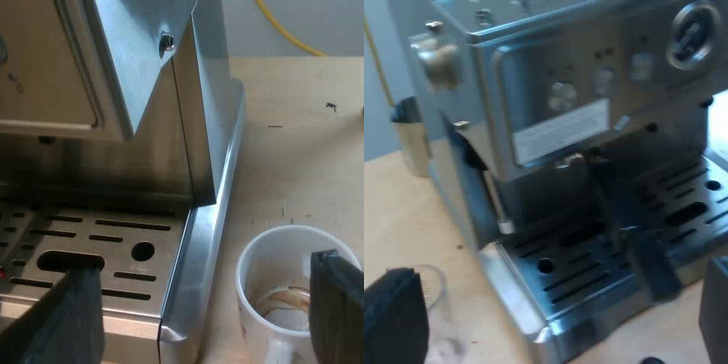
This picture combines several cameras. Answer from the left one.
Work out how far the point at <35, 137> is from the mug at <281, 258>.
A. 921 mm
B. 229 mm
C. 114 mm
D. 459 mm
B
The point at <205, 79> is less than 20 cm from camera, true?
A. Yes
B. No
B
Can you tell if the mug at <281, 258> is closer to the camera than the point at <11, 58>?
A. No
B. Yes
A
